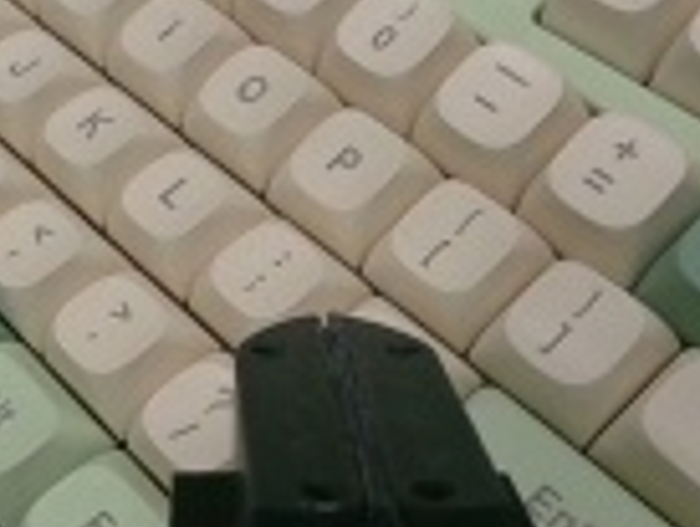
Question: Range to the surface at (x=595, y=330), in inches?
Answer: Approximately 5.2 inches.

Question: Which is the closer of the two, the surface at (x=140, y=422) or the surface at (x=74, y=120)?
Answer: Pretty sure it's the surface at (x=140, y=422).

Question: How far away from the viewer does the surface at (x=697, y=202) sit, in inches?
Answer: The surface at (x=697, y=202) sits about 5.5 inches away.

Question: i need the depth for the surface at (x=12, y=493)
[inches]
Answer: It's roughly 5.2 inches from the lens.

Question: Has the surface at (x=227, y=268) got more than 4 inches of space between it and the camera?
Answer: yes

